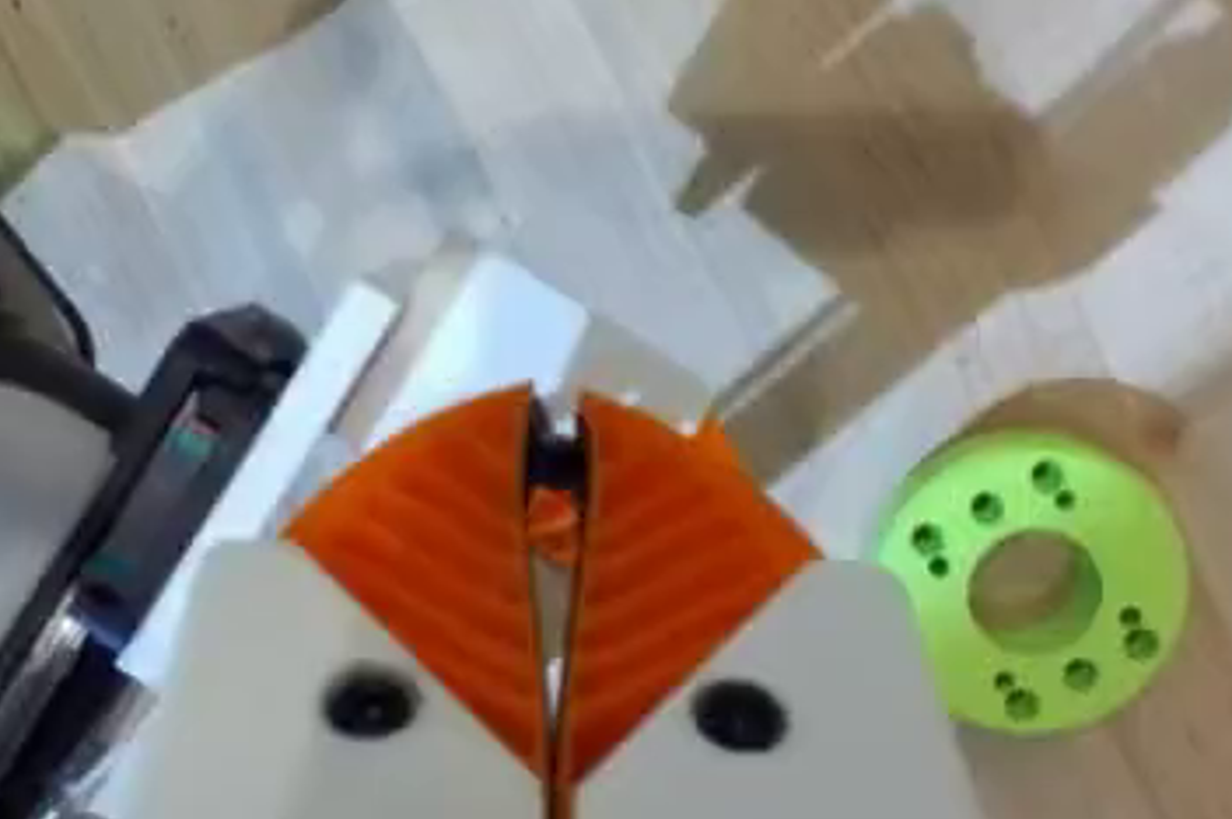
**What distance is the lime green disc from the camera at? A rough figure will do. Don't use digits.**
Fourteen inches

